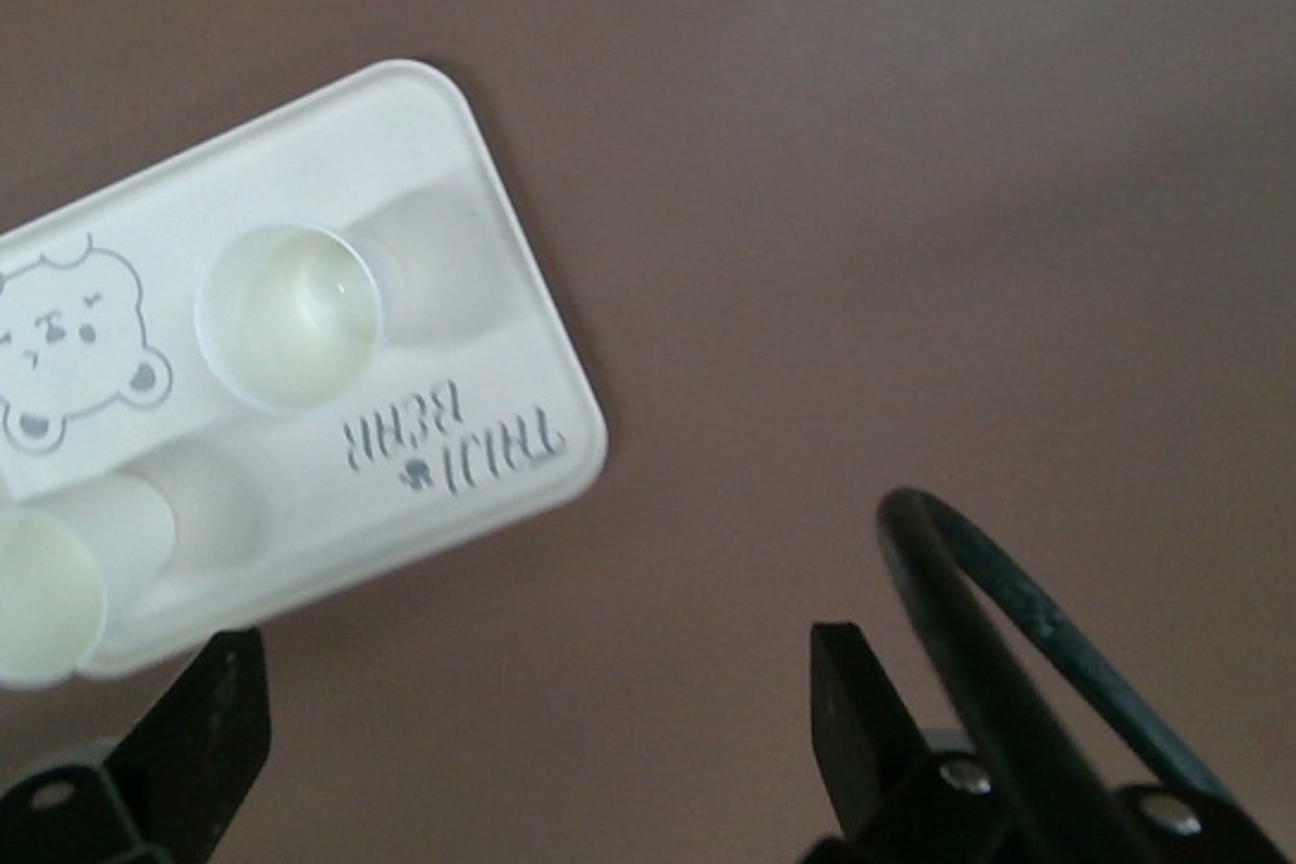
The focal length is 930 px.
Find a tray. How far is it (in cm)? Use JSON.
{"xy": [476, 180], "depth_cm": 42.8}
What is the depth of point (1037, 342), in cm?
42.7
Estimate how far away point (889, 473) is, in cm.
43.7
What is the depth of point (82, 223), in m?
0.441
